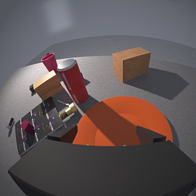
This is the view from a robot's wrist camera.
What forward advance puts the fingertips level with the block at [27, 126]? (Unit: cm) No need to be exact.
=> 6 cm
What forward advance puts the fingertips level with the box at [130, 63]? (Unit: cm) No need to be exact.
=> 16 cm
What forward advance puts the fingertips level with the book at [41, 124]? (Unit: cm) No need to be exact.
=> 9 cm
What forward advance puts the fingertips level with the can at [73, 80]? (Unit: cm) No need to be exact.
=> 8 cm
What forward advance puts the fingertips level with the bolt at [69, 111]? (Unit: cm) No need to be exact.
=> 11 cm
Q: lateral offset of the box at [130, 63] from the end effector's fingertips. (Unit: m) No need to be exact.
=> right 0.08 m
